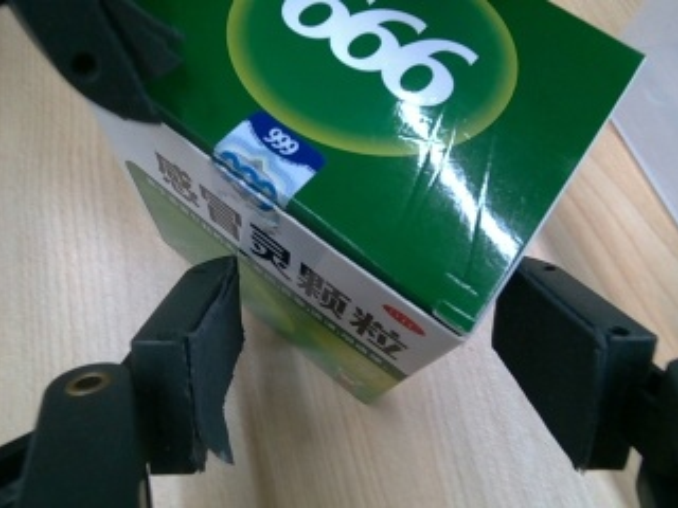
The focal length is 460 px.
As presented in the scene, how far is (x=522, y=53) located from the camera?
7.6cm

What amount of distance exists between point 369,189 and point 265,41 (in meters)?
0.03

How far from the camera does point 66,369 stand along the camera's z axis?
0.406 ft

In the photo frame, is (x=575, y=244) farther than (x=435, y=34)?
Yes

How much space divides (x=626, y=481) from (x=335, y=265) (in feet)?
0.38

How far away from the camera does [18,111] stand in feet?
0.51

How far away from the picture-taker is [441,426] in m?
0.13

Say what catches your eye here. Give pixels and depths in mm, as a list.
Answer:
- box (380, 172): 64 mm

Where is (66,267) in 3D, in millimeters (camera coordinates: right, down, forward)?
(-82, 4, 136)

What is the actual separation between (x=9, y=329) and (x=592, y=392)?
0.14 metres

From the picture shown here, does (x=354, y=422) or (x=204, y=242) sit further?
(x=354, y=422)

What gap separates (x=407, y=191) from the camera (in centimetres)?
6.3

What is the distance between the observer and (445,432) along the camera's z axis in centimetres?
13.0

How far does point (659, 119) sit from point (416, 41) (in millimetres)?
172

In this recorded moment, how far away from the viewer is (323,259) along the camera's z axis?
0.06 metres

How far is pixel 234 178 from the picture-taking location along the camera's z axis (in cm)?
6.3

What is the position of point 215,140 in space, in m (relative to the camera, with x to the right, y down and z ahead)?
(-0.017, -0.016, 0.064)

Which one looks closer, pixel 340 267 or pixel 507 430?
pixel 340 267
